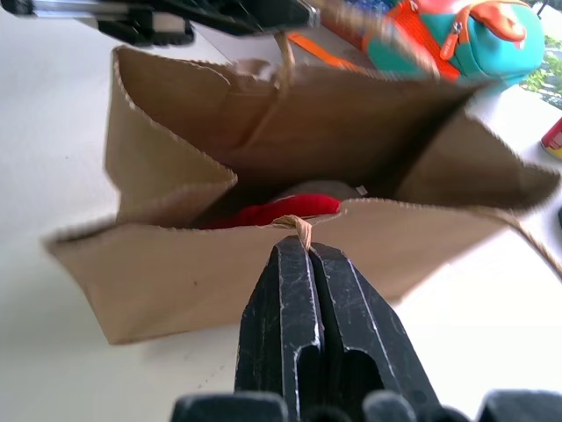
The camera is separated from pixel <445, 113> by 0.200 meters.
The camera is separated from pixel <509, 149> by 0.188 meters.
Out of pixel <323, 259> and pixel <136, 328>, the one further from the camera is pixel <136, 328>.
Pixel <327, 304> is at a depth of 0.066 meters.
